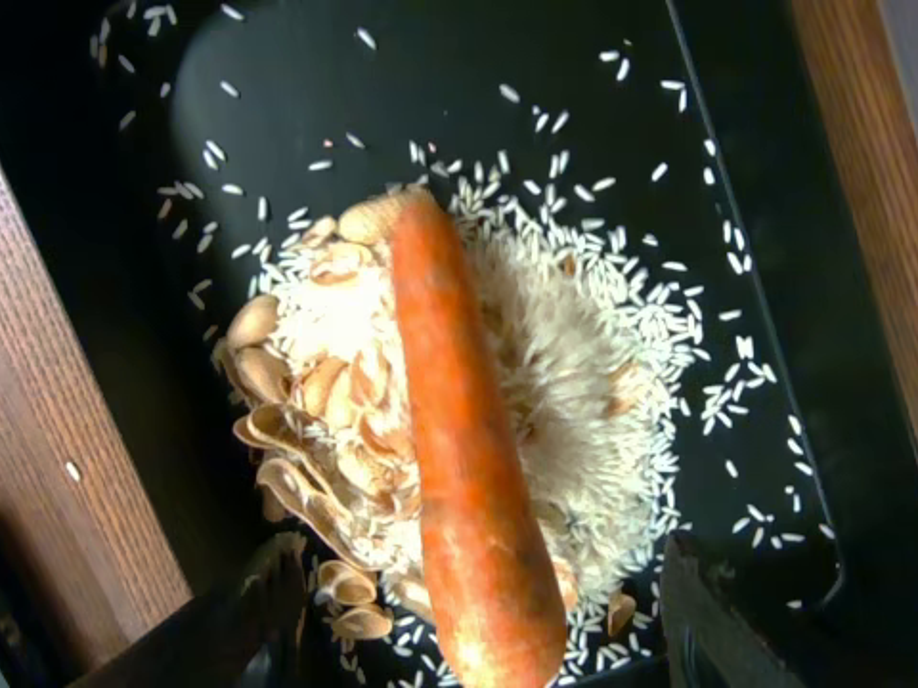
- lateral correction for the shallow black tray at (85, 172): left
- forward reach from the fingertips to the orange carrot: 38 mm
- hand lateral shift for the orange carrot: right 3 mm
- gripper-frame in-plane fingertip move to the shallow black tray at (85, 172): left 115 mm, up 39 mm
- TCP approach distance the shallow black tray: 109 mm
